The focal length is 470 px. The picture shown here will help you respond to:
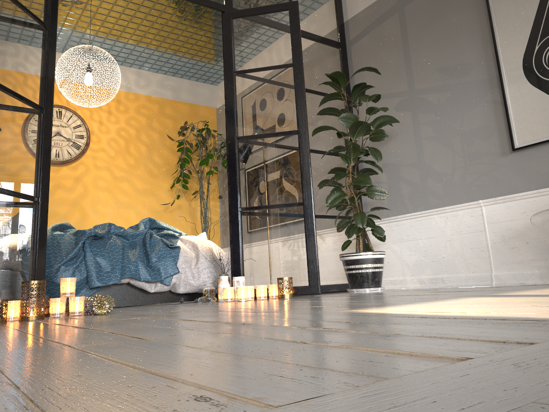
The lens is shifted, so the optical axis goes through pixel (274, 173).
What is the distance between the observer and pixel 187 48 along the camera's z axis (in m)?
5.83

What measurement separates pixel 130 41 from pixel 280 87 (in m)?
2.71

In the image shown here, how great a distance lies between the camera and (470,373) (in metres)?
0.52

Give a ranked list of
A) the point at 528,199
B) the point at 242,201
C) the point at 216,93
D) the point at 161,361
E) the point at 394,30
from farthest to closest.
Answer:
1. the point at 216,93
2. the point at 394,30
3. the point at 242,201
4. the point at 528,199
5. the point at 161,361

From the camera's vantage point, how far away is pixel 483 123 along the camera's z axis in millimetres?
3449

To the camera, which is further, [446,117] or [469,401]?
[446,117]

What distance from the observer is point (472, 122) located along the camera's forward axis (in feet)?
11.6

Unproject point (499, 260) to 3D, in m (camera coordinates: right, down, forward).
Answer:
(1.55, 0.60, 3.26)

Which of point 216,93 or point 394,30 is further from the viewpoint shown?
point 216,93

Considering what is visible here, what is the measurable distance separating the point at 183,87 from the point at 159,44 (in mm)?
1014

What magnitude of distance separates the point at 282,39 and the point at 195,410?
3.60 meters

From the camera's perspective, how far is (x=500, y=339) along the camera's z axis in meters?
0.76

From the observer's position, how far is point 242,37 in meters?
3.86

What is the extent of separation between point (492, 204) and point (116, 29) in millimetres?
4262

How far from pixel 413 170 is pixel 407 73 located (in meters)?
0.85

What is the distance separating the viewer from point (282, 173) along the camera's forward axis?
356 cm

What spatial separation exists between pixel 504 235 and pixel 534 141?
0.66 meters

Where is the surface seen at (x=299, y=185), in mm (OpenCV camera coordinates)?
(189, 91, 3517)

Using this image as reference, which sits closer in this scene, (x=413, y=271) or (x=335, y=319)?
(x=335, y=319)

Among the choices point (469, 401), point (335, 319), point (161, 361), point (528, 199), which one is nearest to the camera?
point (469, 401)

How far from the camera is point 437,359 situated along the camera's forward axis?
643 mm

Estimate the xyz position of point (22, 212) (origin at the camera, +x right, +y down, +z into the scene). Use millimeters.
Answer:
(-1389, 213, 2618)

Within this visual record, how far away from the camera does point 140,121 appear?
616 cm
